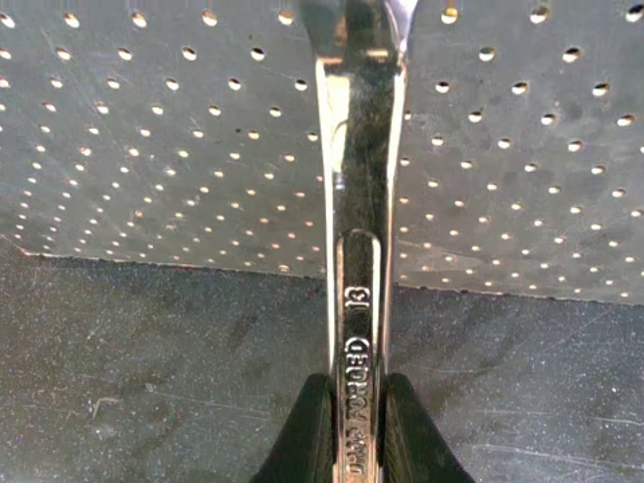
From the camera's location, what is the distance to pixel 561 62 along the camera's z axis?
0.445ft

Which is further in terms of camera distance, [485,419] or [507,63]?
[485,419]

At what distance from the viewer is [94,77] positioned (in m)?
0.18

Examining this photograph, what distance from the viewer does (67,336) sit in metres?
0.31

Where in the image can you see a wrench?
(358, 201)

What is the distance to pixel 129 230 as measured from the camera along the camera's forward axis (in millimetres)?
288

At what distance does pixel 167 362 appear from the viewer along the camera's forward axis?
0.29m

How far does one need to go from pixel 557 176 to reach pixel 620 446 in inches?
6.20

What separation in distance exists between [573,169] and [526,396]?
0.14 m

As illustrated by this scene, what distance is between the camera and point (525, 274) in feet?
0.81

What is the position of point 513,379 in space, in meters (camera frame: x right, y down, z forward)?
(0.113, 0.081, 0.249)

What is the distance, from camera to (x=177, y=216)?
0.865 ft

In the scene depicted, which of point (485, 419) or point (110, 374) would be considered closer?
point (485, 419)

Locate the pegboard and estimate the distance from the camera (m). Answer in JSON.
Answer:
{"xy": [128, 134], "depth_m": 0.208}

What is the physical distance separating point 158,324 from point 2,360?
4.49 inches

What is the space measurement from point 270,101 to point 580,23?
11.0 centimetres

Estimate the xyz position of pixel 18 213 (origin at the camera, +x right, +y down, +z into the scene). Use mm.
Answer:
(-201, -18, 297)

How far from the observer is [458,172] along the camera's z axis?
188mm

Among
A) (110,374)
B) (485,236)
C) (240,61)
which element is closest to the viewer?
(240,61)
